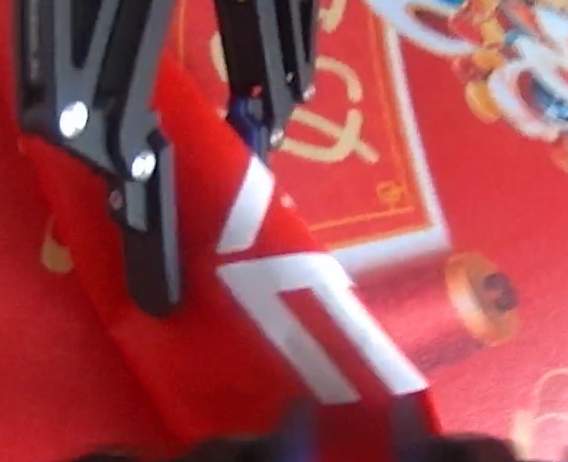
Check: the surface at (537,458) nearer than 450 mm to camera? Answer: Yes
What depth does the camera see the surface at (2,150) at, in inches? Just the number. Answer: 7.8
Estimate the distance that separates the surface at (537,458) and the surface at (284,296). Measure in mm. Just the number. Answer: 158
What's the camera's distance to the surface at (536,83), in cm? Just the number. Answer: 34.3
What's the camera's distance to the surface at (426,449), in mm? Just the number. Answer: 102
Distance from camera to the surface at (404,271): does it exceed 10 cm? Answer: Yes
